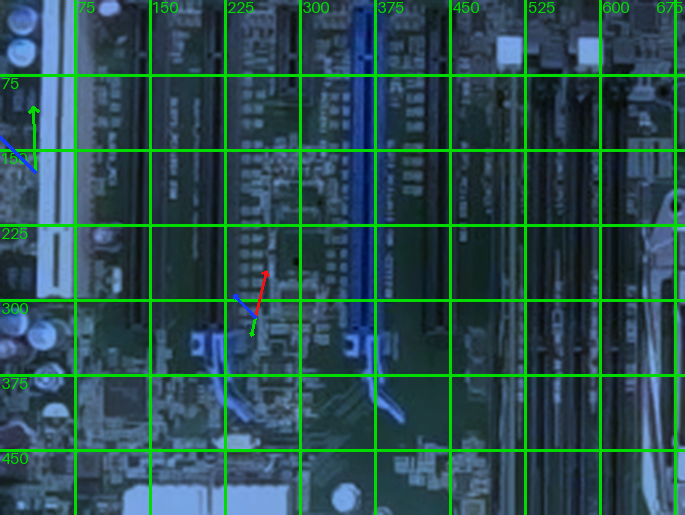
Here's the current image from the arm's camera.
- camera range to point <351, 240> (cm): 29.4
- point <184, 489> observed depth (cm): 29.4
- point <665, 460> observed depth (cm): 28.3
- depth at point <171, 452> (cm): 30.2
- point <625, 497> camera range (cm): 28.5
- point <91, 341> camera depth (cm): 30.6
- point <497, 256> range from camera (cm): 29.3
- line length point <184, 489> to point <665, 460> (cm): 13.3
